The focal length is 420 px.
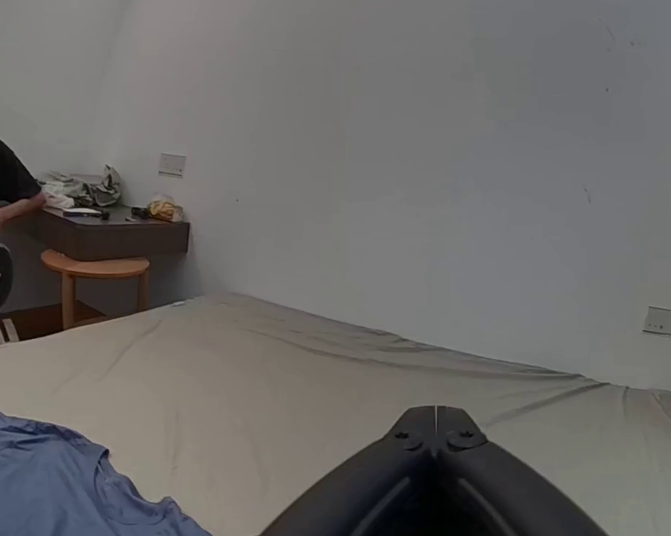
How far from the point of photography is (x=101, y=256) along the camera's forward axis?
1.46m

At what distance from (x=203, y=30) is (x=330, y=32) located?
726 millimetres

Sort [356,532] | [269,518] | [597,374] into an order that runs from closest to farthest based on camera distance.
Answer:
1. [356,532]
2. [269,518]
3. [597,374]

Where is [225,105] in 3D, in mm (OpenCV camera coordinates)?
(-522, -709, 1760)

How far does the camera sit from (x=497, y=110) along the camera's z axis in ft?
4.28

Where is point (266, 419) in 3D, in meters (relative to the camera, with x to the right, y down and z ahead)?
(-0.161, 0.327, 0.875)

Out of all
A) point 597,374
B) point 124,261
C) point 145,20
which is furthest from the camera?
point 145,20

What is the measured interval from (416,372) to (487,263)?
46.5 cm

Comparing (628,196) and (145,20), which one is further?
(145,20)

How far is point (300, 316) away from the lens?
161.4cm

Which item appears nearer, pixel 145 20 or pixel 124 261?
pixel 124 261

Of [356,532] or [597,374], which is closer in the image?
[356,532]

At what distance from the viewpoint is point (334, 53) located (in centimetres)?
153.1

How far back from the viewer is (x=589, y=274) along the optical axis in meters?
1.23

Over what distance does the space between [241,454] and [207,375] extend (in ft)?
1.09

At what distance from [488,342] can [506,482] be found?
1.44 metres

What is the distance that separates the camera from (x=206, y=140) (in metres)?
1.81

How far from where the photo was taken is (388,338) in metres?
1.49

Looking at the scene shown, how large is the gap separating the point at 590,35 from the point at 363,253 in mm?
1186

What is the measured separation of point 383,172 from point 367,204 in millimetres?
134

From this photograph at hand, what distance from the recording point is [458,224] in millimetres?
1403

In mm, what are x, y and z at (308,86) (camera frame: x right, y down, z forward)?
(-133, -725, 1587)

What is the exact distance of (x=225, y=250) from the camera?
1.82 metres
